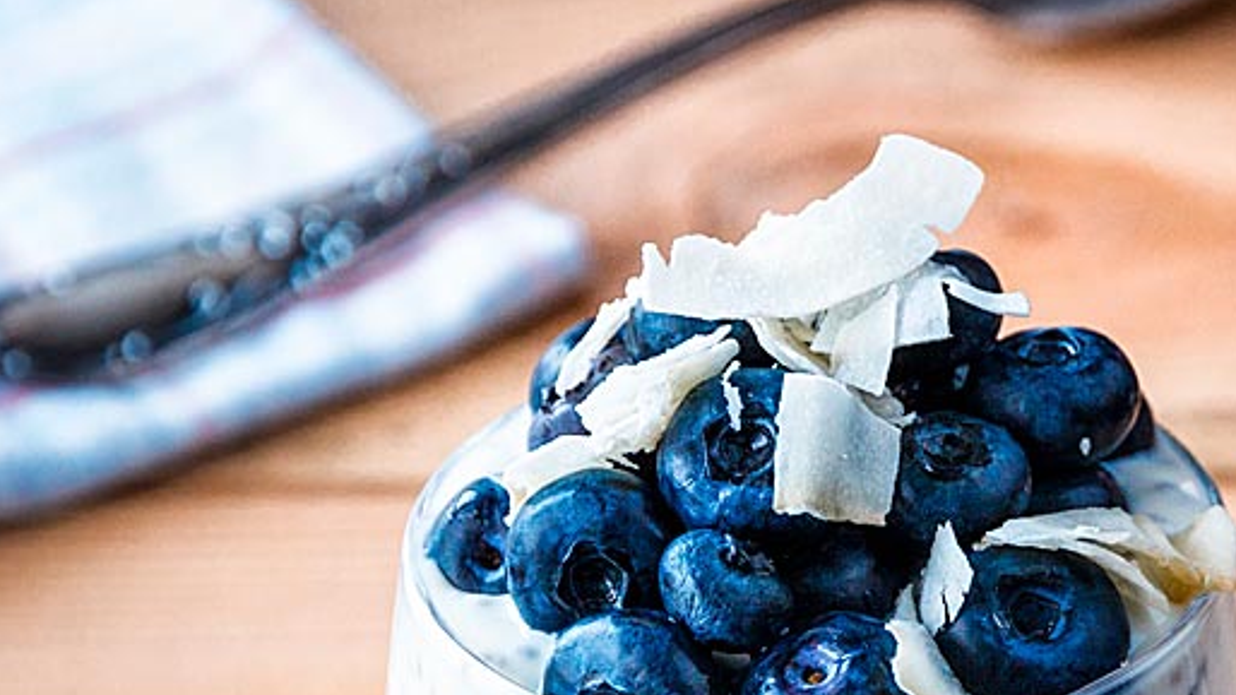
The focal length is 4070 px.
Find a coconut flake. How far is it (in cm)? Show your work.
Location: (823, 241)
Edge pixels: (648, 306), (982, 179)
Size in the image = sqrt((982 - 648)**2 + (306 - 179)**2) = 357 px
Actual size ~ 3.1 cm
Distance from the camera = focal length * actual size / size in the image = 4070 * 3.1 / 357 = 35.3 cm
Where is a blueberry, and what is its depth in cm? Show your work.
Location: (1035, 626)
Edge pixels: (941, 648), (1124, 609)
Size in the image = sqrt((1124 - 941)**2 + (648 - 609)**2) = 187 px
Actual size ~ 1.6 cm
Distance from the camera = focal length * actual size / size in the image = 4070 * 1.6 / 187 = 34.8 cm
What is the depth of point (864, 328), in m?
0.351
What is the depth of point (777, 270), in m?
0.354
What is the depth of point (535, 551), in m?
0.342
